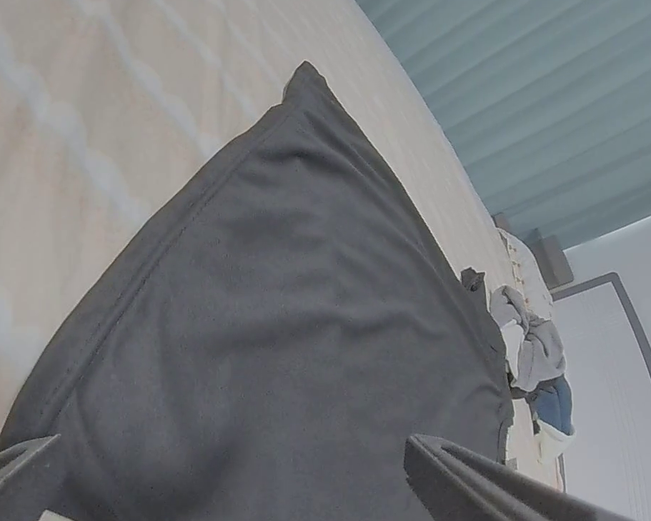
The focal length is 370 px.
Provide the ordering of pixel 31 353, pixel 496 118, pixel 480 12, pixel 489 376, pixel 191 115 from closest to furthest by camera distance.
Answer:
pixel 31 353 → pixel 191 115 → pixel 489 376 → pixel 480 12 → pixel 496 118

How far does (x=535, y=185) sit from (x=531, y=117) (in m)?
0.356

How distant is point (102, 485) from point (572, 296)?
209.1cm

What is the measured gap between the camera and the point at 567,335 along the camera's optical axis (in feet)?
5.310

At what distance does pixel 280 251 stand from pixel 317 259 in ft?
0.123

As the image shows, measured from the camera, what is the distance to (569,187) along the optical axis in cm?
177.5

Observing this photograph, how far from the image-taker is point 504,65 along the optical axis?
147.6 centimetres

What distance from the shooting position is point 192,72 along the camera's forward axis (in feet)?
0.723

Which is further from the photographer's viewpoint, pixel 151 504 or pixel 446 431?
pixel 446 431

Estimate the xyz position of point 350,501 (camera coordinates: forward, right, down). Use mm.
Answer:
(200, 21, 141)

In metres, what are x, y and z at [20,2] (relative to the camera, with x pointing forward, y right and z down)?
(0.121, -0.143, -0.134)

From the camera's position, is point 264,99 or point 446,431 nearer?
point 264,99

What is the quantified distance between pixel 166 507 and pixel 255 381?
6.9 centimetres

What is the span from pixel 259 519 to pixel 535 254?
2.140 m

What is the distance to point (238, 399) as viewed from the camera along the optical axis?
157 millimetres

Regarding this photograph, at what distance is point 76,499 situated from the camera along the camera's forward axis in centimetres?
9.2

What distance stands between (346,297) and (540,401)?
945 mm

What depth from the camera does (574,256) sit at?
1.870m

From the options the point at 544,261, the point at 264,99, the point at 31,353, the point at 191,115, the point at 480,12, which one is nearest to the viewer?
the point at 31,353

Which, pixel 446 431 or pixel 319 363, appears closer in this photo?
pixel 319 363

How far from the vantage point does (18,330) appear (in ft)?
0.307

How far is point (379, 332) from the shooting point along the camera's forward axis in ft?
0.960

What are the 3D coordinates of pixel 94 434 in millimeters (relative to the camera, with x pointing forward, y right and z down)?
(104, -76, 61)
